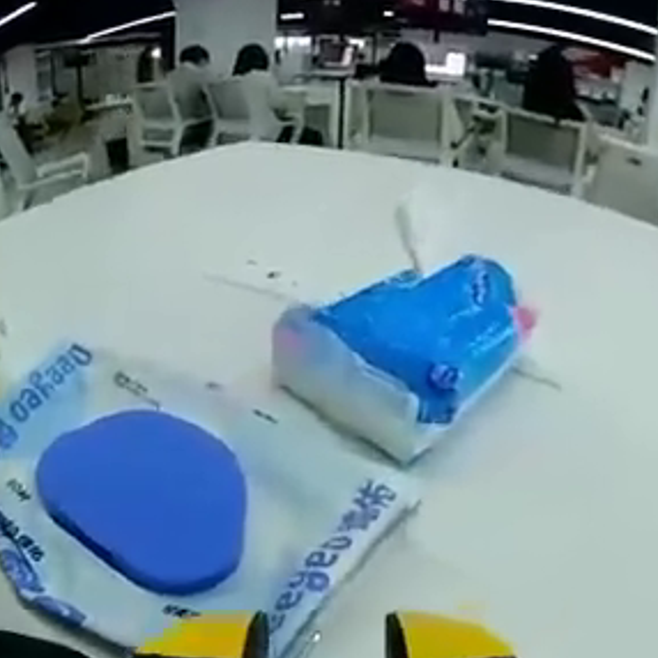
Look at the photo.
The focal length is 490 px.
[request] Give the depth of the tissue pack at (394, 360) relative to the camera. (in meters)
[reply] About 0.224m from the camera.
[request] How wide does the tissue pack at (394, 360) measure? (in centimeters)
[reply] That'd be about 8.3cm.
